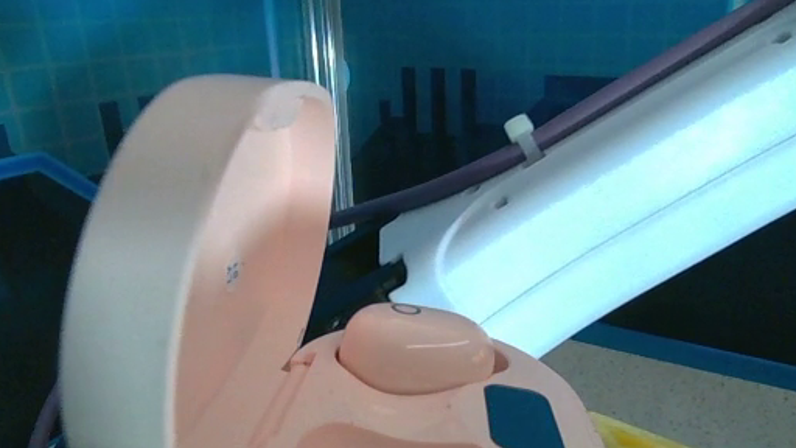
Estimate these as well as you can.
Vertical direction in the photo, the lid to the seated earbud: down.
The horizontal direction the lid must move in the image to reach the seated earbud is right.
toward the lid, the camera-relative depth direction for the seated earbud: closer
